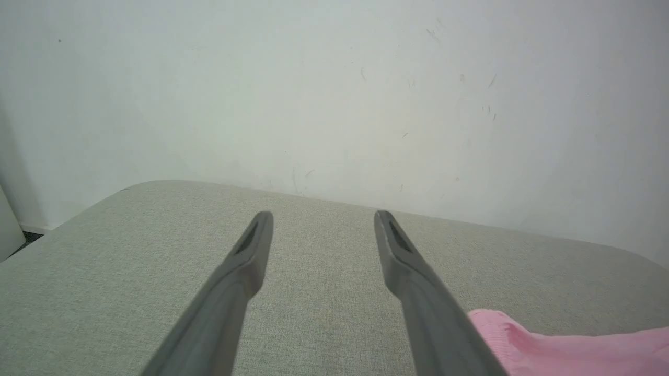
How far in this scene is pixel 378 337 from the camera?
22.9 cm

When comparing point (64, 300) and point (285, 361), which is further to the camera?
point (64, 300)

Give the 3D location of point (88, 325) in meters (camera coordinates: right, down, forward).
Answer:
(-0.206, 0.122, 0.206)

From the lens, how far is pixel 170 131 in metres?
0.59

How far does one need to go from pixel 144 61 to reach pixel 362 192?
1.818 feet

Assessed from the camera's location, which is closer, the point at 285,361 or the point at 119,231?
the point at 285,361

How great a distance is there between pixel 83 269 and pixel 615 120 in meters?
0.96

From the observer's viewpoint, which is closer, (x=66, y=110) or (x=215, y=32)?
(x=215, y=32)

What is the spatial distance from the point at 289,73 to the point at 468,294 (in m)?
0.49

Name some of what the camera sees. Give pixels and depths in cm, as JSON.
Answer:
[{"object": "pale wall", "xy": [335, 79], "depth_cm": 53.3}]

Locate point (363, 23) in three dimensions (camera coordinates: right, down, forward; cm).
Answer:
(5.7, -29.9, 49.0)

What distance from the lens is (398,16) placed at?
1.585 ft

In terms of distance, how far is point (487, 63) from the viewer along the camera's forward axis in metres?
0.51

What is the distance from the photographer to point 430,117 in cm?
55.9

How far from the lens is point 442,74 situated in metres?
0.52

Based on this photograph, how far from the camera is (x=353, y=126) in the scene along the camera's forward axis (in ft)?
1.88

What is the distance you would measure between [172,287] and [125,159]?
53.4 cm

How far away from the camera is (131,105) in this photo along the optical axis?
56.5cm
